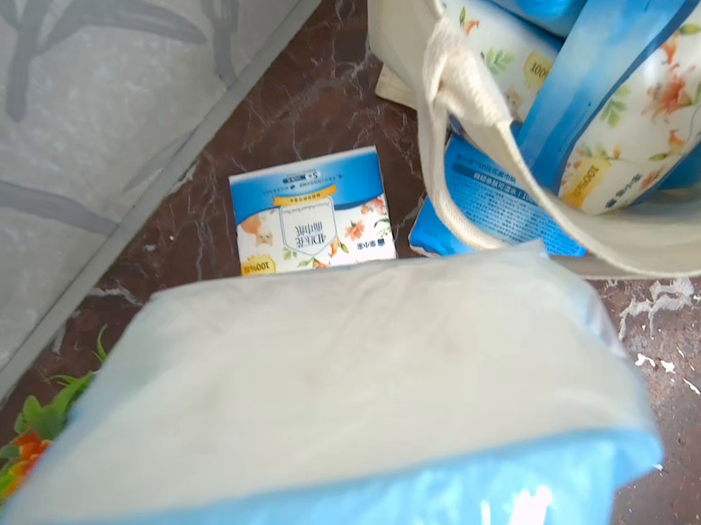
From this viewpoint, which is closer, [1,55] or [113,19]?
[1,55]

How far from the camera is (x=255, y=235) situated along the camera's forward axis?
31.5cm

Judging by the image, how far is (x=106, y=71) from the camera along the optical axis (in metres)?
0.329

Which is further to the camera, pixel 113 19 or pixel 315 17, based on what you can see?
pixel 315 17

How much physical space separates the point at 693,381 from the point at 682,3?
30.5 centimetres

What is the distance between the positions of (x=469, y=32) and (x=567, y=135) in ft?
0.329

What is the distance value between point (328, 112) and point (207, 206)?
0.158 metres

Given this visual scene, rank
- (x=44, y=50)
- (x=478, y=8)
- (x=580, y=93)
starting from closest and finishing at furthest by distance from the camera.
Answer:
(x=580, y=93) < (x=478, y=8) < (x=44, y=50)

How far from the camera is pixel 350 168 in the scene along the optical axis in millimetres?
313

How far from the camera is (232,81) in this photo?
0.434 metres

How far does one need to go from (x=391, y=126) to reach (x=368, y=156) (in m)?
0.091

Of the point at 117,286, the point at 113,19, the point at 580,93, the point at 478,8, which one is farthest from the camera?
the point at 117,286

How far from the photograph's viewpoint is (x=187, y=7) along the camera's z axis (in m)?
0.349

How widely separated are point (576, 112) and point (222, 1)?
33.6cm

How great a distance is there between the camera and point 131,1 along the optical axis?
1.024ft

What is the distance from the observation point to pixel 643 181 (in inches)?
8.27

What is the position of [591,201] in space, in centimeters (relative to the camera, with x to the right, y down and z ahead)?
(15.4, -3.7, 22.8)

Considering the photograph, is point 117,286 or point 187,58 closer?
point 187,58

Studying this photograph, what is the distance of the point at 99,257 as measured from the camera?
42.9cm

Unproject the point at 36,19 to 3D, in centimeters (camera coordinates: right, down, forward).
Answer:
(-21.5, -15.6, 27.3)

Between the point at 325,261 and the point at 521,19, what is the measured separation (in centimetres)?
21.2

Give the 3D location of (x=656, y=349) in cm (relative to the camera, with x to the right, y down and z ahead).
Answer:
(28.1, 7.5, 32.1)

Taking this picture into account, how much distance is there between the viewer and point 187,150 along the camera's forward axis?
42.3 cm
